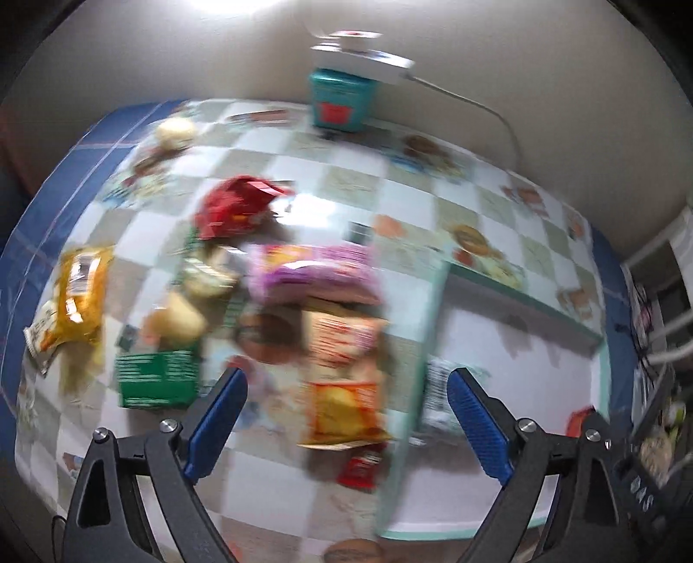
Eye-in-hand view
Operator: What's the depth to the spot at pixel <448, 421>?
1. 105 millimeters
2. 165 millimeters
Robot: 2
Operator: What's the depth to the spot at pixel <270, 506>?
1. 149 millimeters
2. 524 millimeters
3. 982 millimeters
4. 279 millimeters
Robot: 1
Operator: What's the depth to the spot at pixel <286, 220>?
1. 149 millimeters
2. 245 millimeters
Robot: 2
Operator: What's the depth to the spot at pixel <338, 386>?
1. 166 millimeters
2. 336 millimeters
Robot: 1
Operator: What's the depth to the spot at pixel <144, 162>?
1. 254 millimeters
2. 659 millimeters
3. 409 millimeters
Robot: 1
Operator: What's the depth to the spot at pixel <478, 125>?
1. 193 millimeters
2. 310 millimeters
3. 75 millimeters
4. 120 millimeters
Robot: 2
